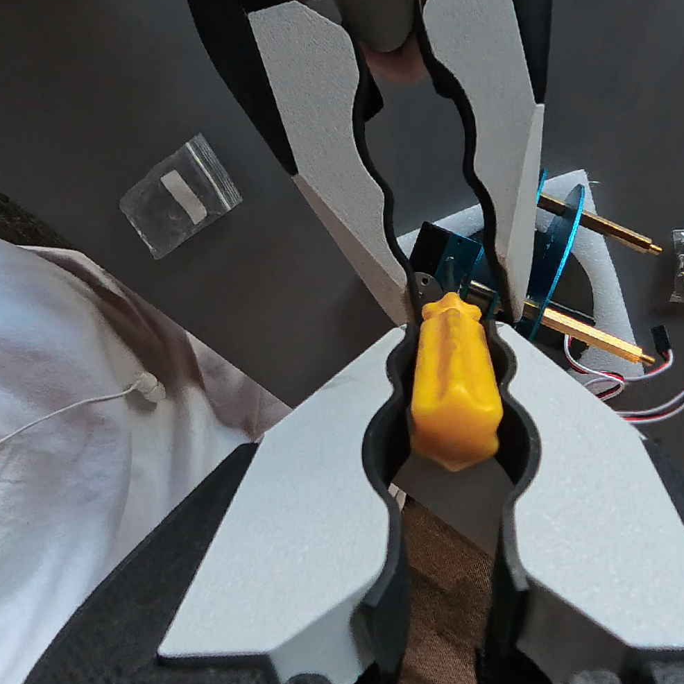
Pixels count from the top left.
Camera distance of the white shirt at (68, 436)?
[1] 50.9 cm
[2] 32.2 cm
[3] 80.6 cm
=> 2
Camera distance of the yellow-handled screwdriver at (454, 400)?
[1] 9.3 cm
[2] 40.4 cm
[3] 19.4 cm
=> 1
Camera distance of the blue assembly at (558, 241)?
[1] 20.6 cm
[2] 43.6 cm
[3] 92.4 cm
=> 1
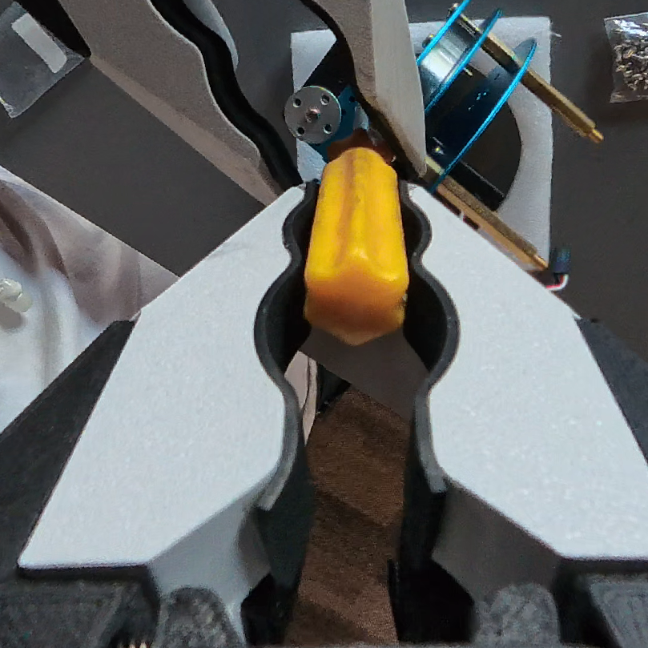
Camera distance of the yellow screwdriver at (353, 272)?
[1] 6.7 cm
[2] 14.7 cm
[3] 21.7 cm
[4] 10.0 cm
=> 4
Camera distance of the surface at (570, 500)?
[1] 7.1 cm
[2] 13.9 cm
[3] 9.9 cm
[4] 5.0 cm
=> 1
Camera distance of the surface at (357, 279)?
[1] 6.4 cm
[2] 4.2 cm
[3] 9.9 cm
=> 3
